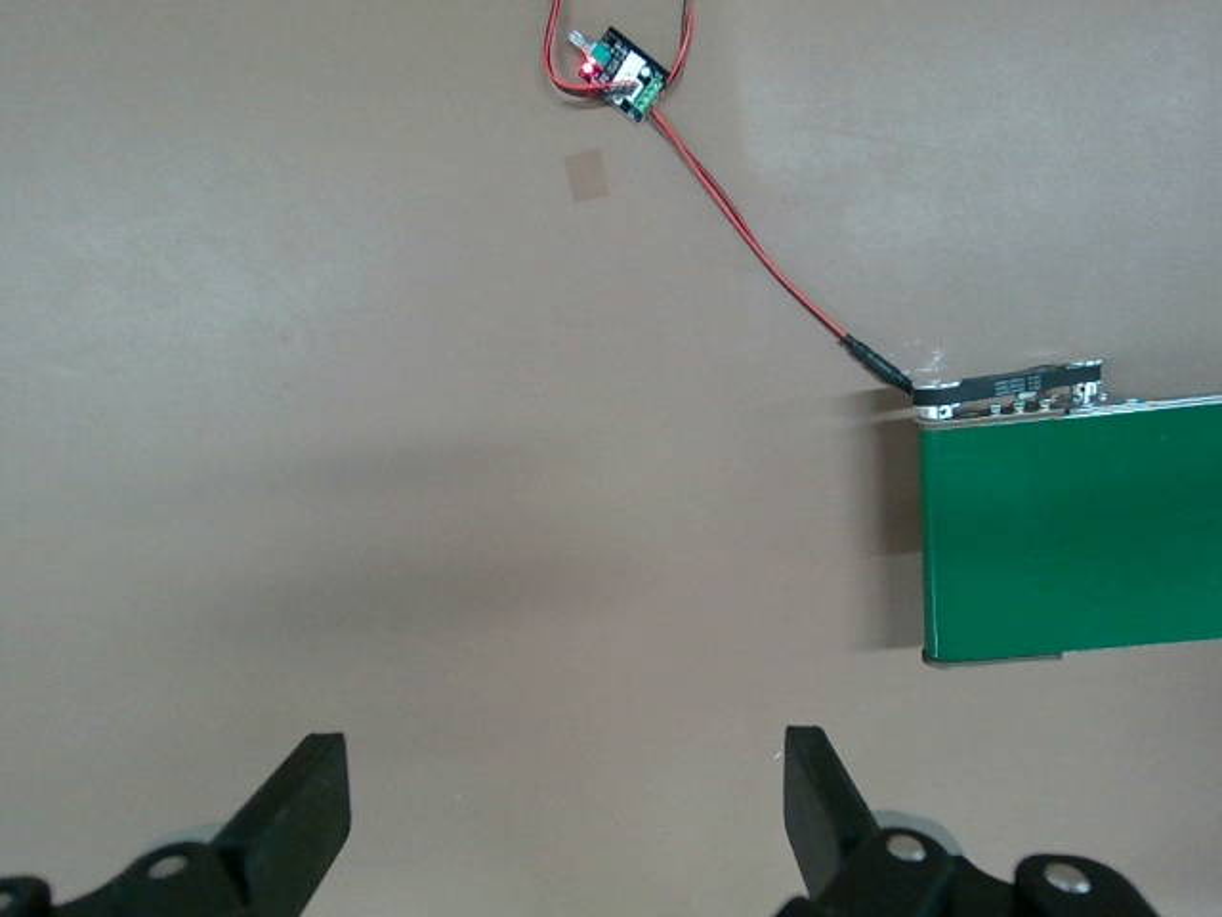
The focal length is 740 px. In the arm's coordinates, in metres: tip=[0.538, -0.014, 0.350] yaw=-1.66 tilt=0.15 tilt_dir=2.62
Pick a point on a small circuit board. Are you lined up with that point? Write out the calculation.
Small circuit board: pixel (613, 62)
Where the gripper would land: (633, 442)
Offset right in the picture ≈ -0.009 m
Offset up in the picture ≈ 0.241 m
Picture right, in the arm's axes = (cos(yaw), sin(yaw)) = (cos(-1.66), sin(-1.66)) = (-0.089, -0.996)
Picture up, in the arm's axes = (-sin(yaw), cos(yaw)) = (0.996, -0.089)
Move = offset right × picture right + offset up × picture up = -0.009 × (-0.089, -0.996) + 0.241 × (0.996, -0.089) = (0.241, -0.012) m
Target = tip + move = (0.538, -0.014) + (0.241, -0.012) = (0.779, -0.026) m
Distance to move = √(0.241² + (-0.012)²) = 0.241 m
Lined up (within 0.02 m)? 0.241 ≥ 0.02, so no
